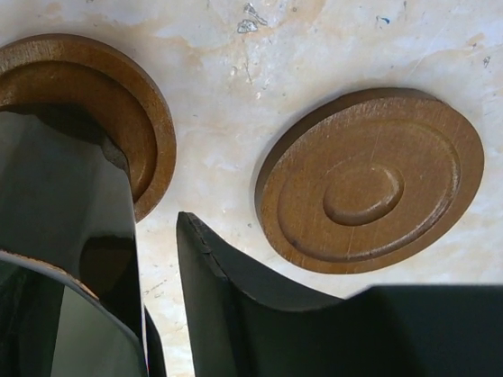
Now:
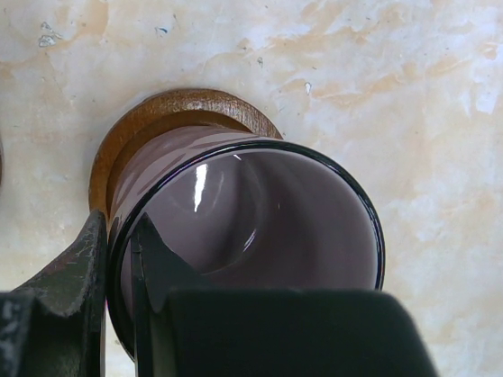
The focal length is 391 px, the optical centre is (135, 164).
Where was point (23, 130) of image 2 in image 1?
[202, 120]
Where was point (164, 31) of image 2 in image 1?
[386, 20]
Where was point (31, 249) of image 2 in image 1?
hidden
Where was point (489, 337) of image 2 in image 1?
out of view
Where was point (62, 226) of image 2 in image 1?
[223, 208]
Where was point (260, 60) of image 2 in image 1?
[486, 59]
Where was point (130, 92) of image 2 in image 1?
[326, 87]
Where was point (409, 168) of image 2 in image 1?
out of view
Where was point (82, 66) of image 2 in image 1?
[281, 56]
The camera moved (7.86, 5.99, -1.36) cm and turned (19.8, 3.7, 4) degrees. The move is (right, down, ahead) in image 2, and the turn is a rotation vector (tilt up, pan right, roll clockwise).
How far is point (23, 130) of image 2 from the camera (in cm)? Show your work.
In image 1: (202, 120)
Lens distortion: small
Without the rotation = (202, 120) rotated by (-19.8, -3.7, -4) degrees = (179, 253)
Shift in x = 179 − 23 = 156 px
Pixels from centre = 179 − 135 = 44 px
Depth = (focal length × move right − pixels from centre × move ahead) ÷ shift = (391 × 7.86 − 44 × (-1.36)) ÷ 156 = (3073.26 − (-59.84)) ÷ 156 = 3133.1 ÷ 156 = 20.1 cm
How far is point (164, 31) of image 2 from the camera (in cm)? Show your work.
In image 1: (386, 20)
Lens distortion: small
Without the rotation = (386, 20) rotated by (-19.8, -3.7, -4) degrees = (332, 149)
Shift in x = 332 − 164 = 168 px
Pixels from centre = 332 − 135 = 197 px
Depth = (focal length × move right − pixels from centre × move ahead) ÷ shift = (391 × 7.86 − 197 × (-1.36)) ÷ 168 = (3073.26 − (-267.92)) ÷ 168 = 3341.18 ÷ 168 = 19.9 cm
